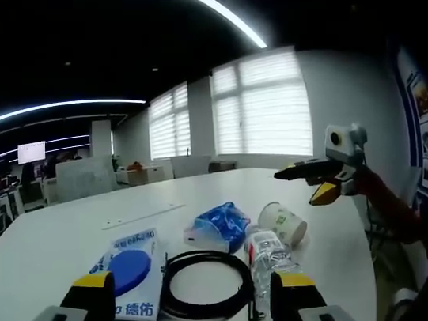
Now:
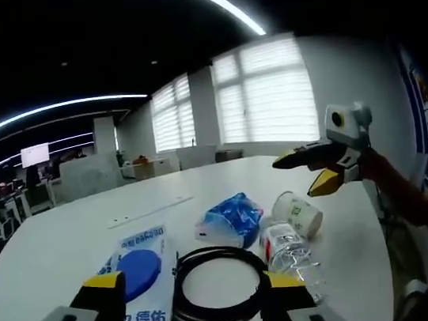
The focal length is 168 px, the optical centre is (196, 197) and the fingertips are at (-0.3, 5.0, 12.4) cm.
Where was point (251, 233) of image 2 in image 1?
[237, 240]
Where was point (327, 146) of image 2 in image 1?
[326, 163]
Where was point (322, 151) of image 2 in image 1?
[320, 166]
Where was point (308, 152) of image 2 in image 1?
[306, 167]
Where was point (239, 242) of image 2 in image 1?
[225, 247]
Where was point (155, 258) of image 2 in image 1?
[145, 258]
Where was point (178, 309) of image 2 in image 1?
[165, 305]
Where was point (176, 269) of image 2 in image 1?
[164, 268]
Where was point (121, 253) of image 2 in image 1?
[113, 253]
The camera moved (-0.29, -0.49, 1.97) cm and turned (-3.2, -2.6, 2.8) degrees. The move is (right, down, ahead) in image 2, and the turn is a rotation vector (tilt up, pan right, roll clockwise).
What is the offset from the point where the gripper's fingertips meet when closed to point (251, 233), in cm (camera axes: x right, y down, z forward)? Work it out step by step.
In image 1: (237, 240)
Lens distortion: small
Without the rotation = (237, 240) rotated by (3.2, 2.6, -2.8) degrees = (246, 228)
Shift in x = 246 - 251 = -5 px, too small to triangulate
Depth by eye ≈ 26.6 cm
Right of the camera ≈ 9.1 cm
Down from the camera ≈ 6.1 cm
From the fingertips = (right, down, depth) - fingertips = (9.1, 6.1, 26.6) - (-0.3, 5.0, 12.4) = (9.4, 1.1, 14.2) cm
Between the fingers? no
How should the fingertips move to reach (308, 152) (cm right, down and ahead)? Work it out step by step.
In image 1: (306, 167)
Lens distortion: too large to triangulate
Depth by eye ≈ 22.0 cm
Right of the camera ≈ 18.1 cm
Down from the camera ≈ -7.2 cm
From the fingertips = (right, down, depth) - fingertips = (18.1, -7.2, 22.0) - (-0.3, 5.0, 12.4) = (18.4, -12.2, 9.6) cm
Between the fingers? no
